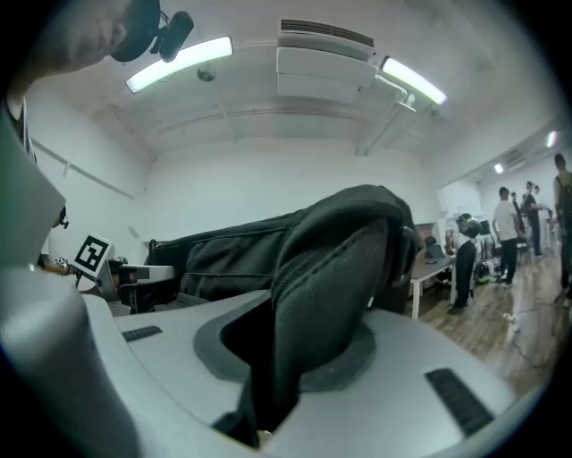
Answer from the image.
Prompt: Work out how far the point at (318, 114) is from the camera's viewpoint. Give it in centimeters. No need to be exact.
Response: Depth: 154 cm.

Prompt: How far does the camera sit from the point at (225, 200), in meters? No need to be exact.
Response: 1.70 m.

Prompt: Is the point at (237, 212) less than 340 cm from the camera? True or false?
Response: true

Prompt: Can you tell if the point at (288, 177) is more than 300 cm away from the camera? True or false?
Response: false

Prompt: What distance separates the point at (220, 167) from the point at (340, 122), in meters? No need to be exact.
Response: Roughly 1.91 m in a straight line.

